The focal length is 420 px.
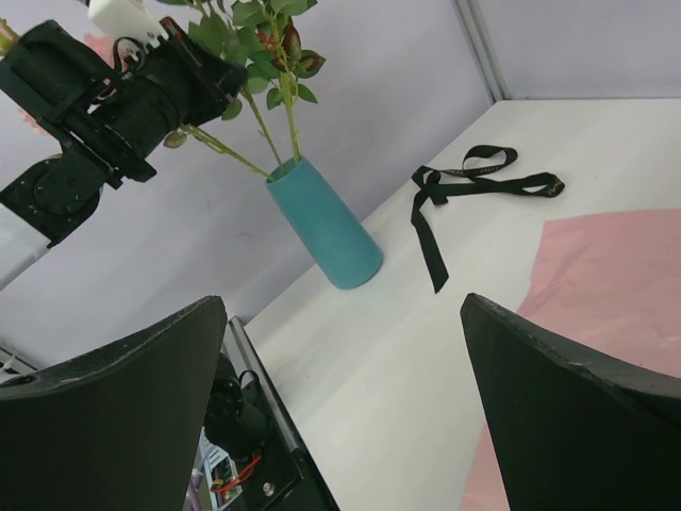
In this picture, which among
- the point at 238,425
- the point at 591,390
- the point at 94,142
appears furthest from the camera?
the point at 238,425

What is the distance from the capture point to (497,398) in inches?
4.59

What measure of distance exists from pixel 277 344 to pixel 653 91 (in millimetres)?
711

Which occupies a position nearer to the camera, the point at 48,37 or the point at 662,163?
the point at 48,37

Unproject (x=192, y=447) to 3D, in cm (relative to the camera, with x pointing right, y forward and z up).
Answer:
(-4.4, 11.8, -5.4)

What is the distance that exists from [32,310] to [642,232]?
874mm

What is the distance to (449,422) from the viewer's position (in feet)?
1.394

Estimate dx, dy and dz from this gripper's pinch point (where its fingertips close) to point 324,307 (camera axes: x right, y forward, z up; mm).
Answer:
(-34, 537, -63)

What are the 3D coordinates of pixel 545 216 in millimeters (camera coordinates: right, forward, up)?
(271, 560, 57)

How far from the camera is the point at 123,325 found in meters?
0.736

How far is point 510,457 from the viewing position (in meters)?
0.108

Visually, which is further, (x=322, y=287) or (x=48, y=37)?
(x=322, y=287)

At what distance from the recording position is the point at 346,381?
1.782ft

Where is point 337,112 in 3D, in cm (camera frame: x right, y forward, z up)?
(-1.4, 77.3, 27.2)

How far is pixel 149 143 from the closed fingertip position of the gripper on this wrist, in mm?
321

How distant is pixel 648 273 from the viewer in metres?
0.421

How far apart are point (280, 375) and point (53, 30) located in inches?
19.05

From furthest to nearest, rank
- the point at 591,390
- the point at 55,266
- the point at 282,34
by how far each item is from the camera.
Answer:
the point at 55,266, the point at 282,34, the point at 591,390

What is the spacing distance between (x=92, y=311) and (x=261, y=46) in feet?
1.754

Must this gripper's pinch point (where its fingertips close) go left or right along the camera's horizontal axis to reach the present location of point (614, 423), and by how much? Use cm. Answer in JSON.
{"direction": "right", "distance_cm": 4.4}

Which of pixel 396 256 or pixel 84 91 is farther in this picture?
pixel 396 256

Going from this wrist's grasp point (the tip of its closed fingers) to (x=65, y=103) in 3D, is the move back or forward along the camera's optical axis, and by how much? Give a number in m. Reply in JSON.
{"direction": "forward", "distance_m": 0.174}

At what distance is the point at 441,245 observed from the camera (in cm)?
63.8

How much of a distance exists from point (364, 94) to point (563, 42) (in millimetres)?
350

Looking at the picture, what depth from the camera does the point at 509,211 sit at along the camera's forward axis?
61.1cm

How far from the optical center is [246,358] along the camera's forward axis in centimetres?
69.7
